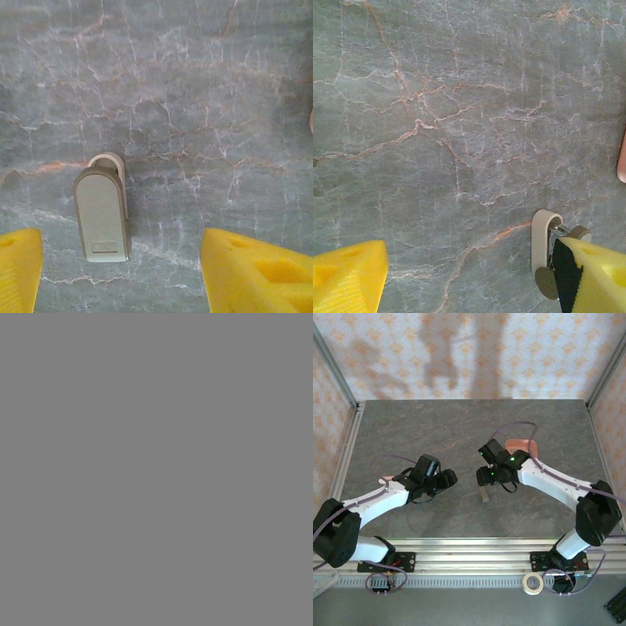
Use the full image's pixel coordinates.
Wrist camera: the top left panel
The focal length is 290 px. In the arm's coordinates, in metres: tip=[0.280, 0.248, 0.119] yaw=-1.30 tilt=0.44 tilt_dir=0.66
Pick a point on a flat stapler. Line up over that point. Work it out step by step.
Flat stapler: at (102, 213)
Where the gripper would land: (148, 180)
Offset right in the picture ≈ -0.022 m
Offset up in the picture ≈ -0.013 m
Picture right, in the arm's axes = (cos(yaw), sin(yaw)) = (cos(-1.30), sin(-1.30)) = (0.267, -0.964)
Picture up, in the arm's axes = (-sin(yaw), cos(yaw)) = (0.964, 0.267)
Move = offset right · picture right + offset up · picture up = -0.022 · (0.267, -0.964) + (-0.013) · (0.964, 0.267) = (-0.018, 0.018) m
Target = tip + move = (0.280, 0.248) + (-0.018, 0.018) = (0.262, 0.266) m
Length of the move = √((-0.018)² + 0.018²) = 0.025 m
Lined up already (within 0.02 m)? 0.025 ≥ 0.02, so no
